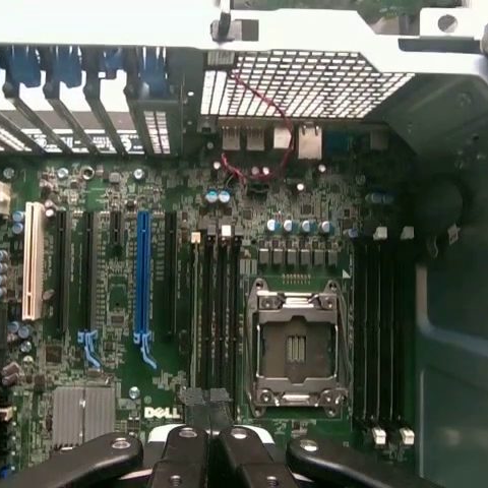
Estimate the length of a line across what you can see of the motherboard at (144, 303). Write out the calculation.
Real span ≈ 27.5 cm
Opposite edges: (8, 313), (369, 288)
Apparent span = √((369 - 8)² + (313 - 288)²) = 362 px
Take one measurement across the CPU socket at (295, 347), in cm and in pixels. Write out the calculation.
Real span ≈ 8.5 cm
Opposite edges: (295, 292), (295, 406)
Apparent span = 406 - 292 = 114 px
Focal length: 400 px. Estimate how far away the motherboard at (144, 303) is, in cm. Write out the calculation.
Distance = focal length · real span / apparent span = 400 · 27.5 / 362 = 30.4 cm
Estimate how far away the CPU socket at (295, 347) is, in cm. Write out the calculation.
Distance = focal length · real span / apparent span = 400 · 8.5 / 114 = 29.8 cm
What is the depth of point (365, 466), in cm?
8.3
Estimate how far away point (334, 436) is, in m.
0.302
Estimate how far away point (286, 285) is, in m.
0.306
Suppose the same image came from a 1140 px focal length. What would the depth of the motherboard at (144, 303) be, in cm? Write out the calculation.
Distance = focal length · real span / apparent span = 1140 · 27.5 / 362 = 86.6 cm
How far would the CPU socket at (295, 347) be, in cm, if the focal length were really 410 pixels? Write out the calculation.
Distance = focal length · real span / apparent span = 410 · 8.5 / 114 = 30.6 cm
